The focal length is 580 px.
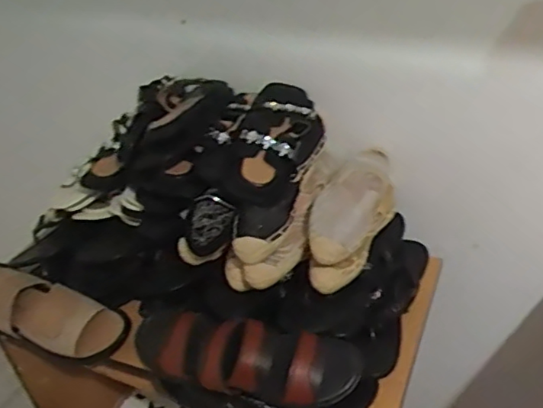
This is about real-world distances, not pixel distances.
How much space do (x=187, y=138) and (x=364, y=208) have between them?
27.8 cm

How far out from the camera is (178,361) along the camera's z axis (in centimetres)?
82.7

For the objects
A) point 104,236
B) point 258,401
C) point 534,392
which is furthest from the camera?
point 534,392

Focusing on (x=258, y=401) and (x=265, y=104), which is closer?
(x=258, y=401)

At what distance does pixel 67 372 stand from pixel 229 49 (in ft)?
2.317

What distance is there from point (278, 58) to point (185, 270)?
0.424 m

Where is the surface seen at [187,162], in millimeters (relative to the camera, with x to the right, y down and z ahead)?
(-125, -62, 877)

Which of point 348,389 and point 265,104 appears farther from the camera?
point 265,104

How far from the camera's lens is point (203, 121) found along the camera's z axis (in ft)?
2.879

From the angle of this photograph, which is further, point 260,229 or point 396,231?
point 396,231

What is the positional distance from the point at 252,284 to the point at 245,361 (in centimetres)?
12.1

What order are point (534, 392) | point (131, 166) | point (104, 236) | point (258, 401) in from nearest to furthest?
1. point (258, 401)
2. point (131, 166)
3. point (104, 236)
4. point (534, 392)

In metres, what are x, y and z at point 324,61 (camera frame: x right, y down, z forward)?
(0.101, -0.272, 1.107)

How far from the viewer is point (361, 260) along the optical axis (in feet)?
2.833

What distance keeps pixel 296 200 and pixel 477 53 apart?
1.661 feet

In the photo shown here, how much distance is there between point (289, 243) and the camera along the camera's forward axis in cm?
84.7

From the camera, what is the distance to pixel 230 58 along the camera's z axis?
3.420ft

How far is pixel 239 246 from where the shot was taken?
0.818 m

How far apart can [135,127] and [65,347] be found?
0.345 metres

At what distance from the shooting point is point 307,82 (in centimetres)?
112.7

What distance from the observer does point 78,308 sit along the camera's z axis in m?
0.907

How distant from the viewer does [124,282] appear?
3.189ft

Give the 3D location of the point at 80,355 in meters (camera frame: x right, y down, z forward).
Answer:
(-0.282, 0.224, 0.872)
